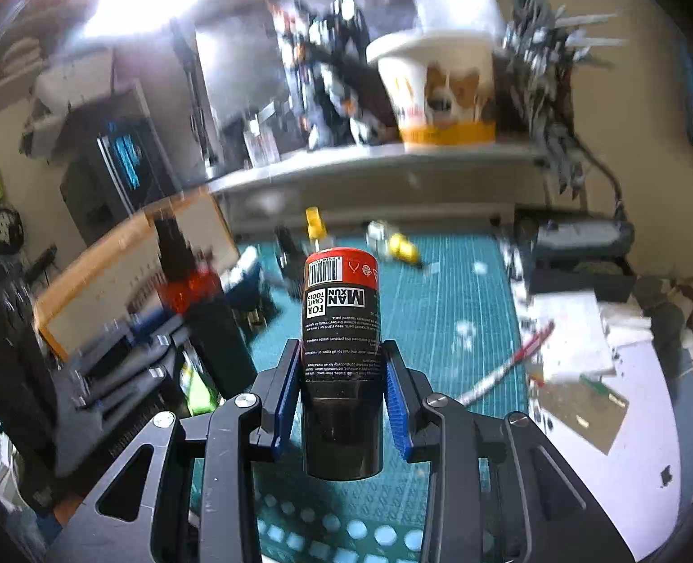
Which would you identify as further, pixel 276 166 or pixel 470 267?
pixel 276 166

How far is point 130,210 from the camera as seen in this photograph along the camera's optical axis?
491mm

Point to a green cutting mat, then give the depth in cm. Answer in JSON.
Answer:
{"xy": [431, 303], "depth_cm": 30.4}

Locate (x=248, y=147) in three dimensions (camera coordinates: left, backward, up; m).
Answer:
(0.168, -0.417, 0.231)

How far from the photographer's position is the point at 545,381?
187 mm

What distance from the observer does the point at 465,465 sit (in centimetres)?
5.0

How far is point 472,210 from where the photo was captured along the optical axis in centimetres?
42.2

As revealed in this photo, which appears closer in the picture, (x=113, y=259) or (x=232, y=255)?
(x=113, y=259)

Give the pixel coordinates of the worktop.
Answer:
[620, 474]

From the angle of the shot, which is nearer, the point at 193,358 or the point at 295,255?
the point at 193,358

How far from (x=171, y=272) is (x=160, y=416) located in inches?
4.14

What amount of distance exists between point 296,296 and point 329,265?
0.261 meters

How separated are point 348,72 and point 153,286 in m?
0.419

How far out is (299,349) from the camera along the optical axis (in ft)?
0.370

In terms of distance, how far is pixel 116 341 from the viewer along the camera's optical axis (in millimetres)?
133

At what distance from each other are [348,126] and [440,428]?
44.5 centimetres

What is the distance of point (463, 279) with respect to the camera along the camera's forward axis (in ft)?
1.060

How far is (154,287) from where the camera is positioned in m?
0.315

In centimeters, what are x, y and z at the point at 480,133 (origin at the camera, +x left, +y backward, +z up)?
(-16.1, -27.0, 17.6)
